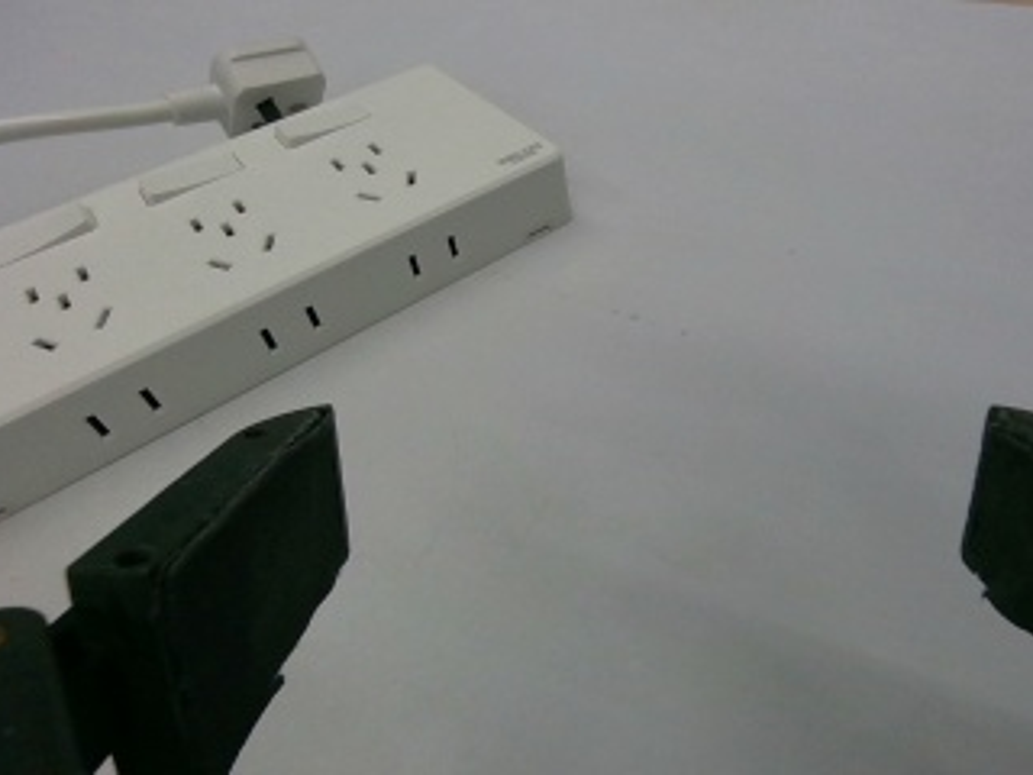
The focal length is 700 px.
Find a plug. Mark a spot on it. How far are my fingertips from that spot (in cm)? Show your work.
Where the fingertips would meet: pixel (645, 428), depth ≈ 11.2 cm
Plug: pixel (266, 75), depth ≈ 24.3 cm
Forward = object depth - fingertip depth = 24.3 - 11.2 = 13.1 cm
Right of the fingertips ≈ -12.1 cm
Down from the fingertips ≈ -11.5 cm
Total distance = √(forward² + right² + down²) = √(13.1² + (-12.1)² + (-11.5)²) = 21.2 cm
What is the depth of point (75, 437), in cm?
16.6
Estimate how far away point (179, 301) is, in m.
0.176
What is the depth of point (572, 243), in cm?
21.8
